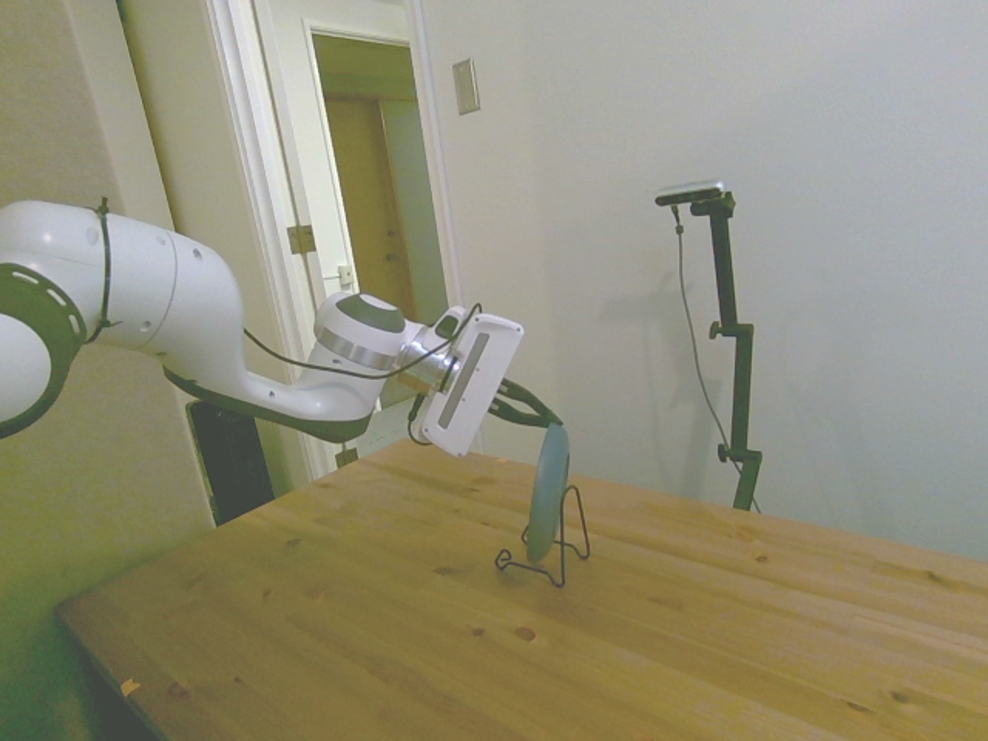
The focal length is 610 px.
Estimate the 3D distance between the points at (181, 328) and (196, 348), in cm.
2.9
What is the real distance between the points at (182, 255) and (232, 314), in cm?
6.5
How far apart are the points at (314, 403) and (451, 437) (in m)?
0.200
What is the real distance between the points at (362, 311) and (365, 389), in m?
0.093
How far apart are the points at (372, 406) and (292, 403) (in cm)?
10.3
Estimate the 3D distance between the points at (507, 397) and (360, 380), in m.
0.206
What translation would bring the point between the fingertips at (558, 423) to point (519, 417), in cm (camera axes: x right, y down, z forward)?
-5.3, -0.9, -0.8
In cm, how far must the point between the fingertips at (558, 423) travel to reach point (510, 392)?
7.9
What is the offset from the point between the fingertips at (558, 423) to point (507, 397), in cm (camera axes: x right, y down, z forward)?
-7.0, -3.6, -1.1
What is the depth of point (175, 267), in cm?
50.4
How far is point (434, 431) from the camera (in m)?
0.821
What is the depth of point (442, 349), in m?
0.786
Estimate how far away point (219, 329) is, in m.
0.548
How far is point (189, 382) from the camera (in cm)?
57.6
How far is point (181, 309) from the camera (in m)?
0.510
